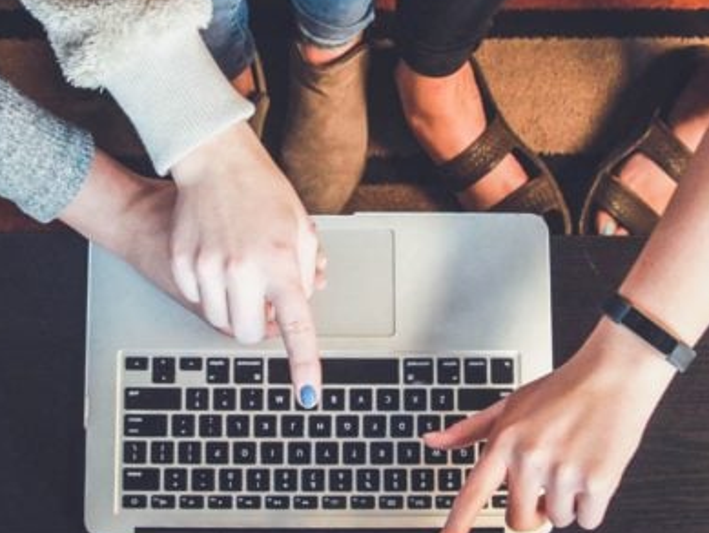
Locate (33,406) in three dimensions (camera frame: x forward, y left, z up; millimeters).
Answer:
(759, 232, -100)

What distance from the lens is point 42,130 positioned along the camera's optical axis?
29.4 inches

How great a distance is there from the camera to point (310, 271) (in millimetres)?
735

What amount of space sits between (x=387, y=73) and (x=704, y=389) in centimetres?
68

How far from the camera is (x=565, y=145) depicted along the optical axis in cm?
136

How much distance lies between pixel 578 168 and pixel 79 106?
0.64m

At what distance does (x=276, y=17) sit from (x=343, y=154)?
219 millimetres

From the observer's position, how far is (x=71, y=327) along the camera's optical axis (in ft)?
2.51

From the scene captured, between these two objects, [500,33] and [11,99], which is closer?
[11,99]

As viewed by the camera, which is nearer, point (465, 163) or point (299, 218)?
point (299, 218)

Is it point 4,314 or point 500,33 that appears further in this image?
point 500,33

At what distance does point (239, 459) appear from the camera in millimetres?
756

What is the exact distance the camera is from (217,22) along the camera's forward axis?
1.01 metres

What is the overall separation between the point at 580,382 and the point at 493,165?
57 centimetres

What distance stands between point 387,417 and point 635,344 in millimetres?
179

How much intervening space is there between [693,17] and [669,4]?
3 cm

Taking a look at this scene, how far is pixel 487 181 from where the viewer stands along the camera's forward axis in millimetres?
1270

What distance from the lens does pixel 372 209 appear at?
52.9 inches

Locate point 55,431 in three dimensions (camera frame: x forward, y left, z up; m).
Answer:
(0.76, 0.22, -0.12)

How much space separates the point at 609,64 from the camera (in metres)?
1.37

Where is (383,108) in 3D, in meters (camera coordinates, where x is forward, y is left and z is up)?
(1.33, -0.04, 0.20)
